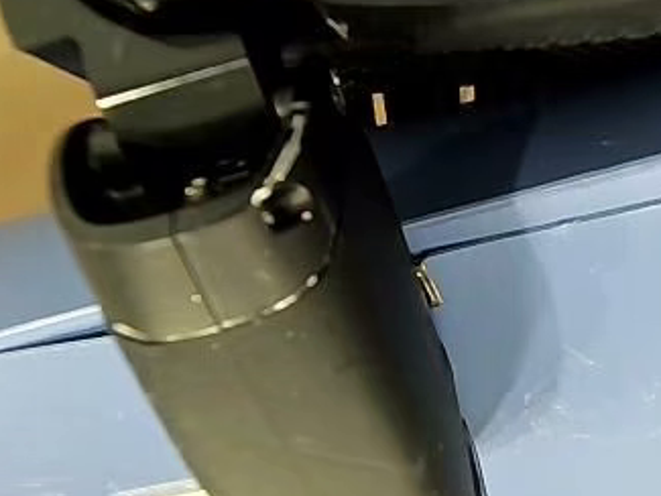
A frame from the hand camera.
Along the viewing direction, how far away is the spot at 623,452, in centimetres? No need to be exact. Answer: I'd say 11cm.
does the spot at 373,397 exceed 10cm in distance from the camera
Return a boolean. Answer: false
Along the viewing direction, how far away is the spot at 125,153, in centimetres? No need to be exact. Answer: It's about 7cm away.
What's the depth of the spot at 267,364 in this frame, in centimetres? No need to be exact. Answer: The spot at 267,364 sits about 6cm away.
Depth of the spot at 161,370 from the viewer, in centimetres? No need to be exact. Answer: About 7cm from the camera.
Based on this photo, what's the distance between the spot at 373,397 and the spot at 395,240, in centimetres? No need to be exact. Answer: I get 2cm.
